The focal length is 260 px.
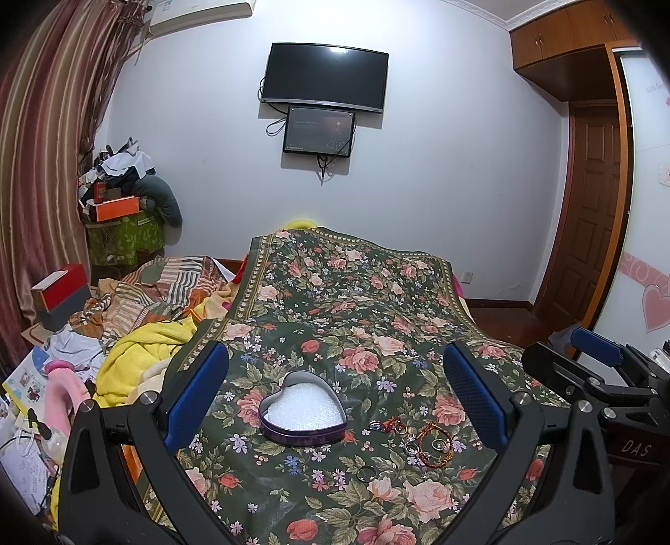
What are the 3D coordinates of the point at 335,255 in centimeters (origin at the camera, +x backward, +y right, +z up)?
(-87.2, -0.3, 4.8)

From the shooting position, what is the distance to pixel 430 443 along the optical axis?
0.253 m

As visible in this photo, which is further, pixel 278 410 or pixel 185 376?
pixel 278 410

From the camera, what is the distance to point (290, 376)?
303 mm

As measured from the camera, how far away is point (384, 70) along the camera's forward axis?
1179 mm

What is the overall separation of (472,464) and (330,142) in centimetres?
148.9

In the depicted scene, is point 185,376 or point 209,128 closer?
point 185,376

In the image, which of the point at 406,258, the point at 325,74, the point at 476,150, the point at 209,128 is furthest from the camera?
the point at 476,150

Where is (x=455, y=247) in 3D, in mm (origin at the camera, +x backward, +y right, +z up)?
(-1700, 856, 160)

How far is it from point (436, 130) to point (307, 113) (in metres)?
0.818

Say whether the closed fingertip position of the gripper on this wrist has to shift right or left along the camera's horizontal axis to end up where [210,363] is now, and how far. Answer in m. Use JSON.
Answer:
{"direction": "left", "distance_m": 0.051}

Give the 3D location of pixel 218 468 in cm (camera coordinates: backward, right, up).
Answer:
(-18.6, -12.2, -20.5)

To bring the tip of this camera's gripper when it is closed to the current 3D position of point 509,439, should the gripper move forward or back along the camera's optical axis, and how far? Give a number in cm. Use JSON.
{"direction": "back", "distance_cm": 8.3}

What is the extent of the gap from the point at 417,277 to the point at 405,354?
0.509m

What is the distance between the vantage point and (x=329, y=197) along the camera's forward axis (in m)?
1.529

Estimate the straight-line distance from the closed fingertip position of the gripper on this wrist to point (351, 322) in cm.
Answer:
33.8

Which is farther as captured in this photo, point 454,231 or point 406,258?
point 454,231

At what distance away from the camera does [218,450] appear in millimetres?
204

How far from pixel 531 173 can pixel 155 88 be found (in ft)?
9.444

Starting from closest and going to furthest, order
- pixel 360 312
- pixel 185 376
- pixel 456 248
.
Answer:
pixel 185 376, pixel 360 312, pixel 456 248

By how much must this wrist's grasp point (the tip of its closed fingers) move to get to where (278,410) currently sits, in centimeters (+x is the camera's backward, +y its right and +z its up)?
(-12.8, -6.6, -12.6)

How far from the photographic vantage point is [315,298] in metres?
0.694

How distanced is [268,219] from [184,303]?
0.861 metres

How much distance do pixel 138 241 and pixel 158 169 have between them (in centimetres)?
53.4

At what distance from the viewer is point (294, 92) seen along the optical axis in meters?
1.216

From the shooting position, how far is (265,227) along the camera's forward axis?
157.5 cm

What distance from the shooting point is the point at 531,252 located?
1.748m
